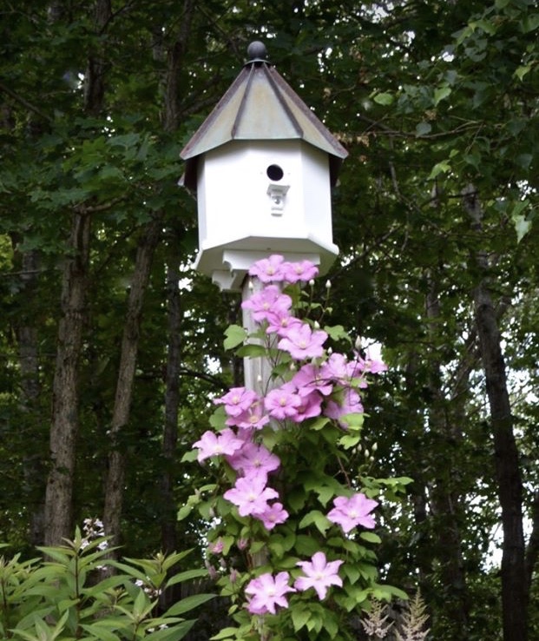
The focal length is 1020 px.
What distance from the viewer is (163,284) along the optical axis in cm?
844

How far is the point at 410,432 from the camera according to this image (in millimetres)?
7590

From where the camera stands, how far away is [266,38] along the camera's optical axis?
5.78m

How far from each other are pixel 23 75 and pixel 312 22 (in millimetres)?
1760

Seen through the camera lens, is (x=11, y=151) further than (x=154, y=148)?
Yes

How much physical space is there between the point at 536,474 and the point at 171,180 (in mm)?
5629

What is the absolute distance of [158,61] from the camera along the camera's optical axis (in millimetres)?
6578

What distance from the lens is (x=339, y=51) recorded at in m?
6.27

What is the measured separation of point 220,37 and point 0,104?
60.7 inches

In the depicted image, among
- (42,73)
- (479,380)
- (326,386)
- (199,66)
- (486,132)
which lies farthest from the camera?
(479,380)

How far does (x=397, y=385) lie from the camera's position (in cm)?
758

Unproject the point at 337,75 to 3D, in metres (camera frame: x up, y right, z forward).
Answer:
(1.45, 0.40, 6.03)

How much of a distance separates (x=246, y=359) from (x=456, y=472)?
7695mm

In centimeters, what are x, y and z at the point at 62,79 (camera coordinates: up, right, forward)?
(147, -126, 621)

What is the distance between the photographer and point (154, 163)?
482 centimetres

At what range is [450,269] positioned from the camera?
8508 millimetres

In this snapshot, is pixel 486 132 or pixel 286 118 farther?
pixel 486 132

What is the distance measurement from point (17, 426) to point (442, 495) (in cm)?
473

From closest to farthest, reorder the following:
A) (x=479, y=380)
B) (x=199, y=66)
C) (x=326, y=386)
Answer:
(x=326, y=386)
(x=199, y=66)
(x=479, y=380)

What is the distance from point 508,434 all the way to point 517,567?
3.43ft

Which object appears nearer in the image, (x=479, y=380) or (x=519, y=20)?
(x=519, y=20)

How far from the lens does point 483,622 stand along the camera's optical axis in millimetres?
8969

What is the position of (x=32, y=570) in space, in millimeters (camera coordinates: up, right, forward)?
(-713, -677, 2910)
